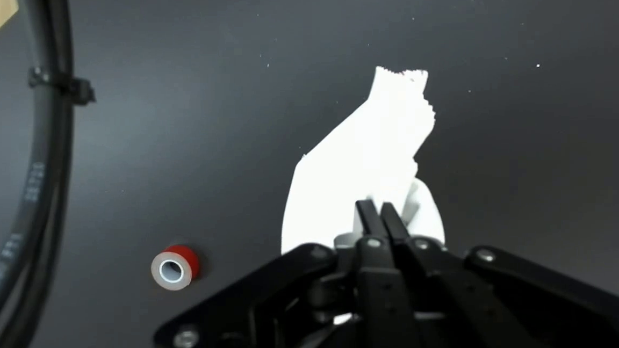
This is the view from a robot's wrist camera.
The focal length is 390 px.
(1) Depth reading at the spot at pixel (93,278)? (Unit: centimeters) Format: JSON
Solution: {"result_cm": 52.5}
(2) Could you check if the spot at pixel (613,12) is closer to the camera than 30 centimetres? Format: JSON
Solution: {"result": false}
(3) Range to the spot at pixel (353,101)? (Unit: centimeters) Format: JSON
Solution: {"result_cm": 43.4}
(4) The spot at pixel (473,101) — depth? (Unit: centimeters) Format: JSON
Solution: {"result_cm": 42.1}
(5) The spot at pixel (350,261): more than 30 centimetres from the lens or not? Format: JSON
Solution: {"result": false}
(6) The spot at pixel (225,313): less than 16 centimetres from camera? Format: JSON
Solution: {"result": true}
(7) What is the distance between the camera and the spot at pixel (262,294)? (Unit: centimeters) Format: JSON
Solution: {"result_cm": 10.0}
